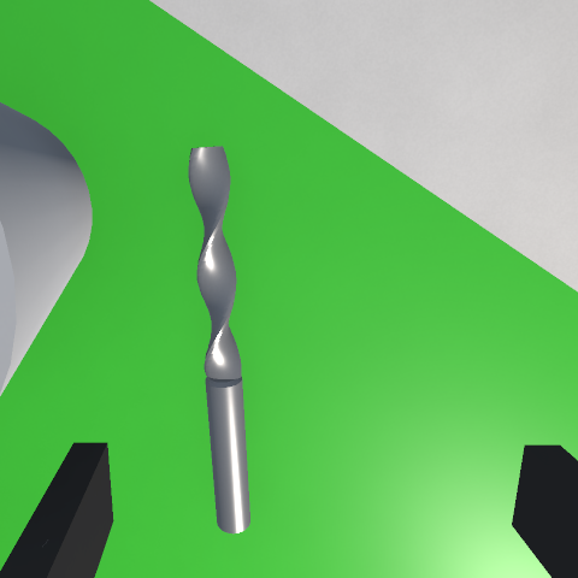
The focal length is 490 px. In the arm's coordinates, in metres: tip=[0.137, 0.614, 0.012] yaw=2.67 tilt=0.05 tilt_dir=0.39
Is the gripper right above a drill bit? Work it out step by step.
Drill bit: at (223, 342)
Where the gripper would land: (296, 394)
Offset right in the image: about -0.023 m
Offset up in the image: about 0.022 m
Image right, in the arm's axes = (cos(yaw), sin(yaw)) = (cos(2.67), sin(2.67)) = (-0.891, 0.454)
Image up, in the arm's axes = (-sin(yaw), cos(yaw)) = (-0.454, -0.891)
Move = offset right * image right + offset up * image up = -0.023 * (-0.891, 0.454) + 0.022 * (-0.454, -0.891) = (0.011, -0.030) m
Target = tip + move = (0.137, 0.614) + (0.011, -0.030) = (0.148, 0.584) m
Distance to move = sqrt(0.011^2 + (-0.030)^2) = 0.032 m
Lined up (within 0.02 m)? 0.032 >= 0.02, so no
